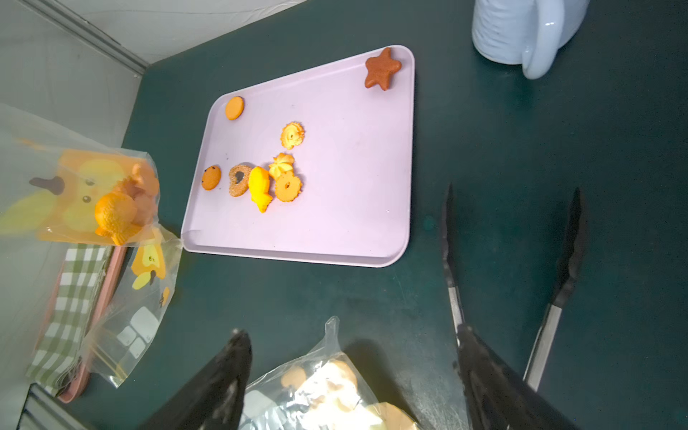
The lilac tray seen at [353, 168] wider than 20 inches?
No
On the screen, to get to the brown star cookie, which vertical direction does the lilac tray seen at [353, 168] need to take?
Up
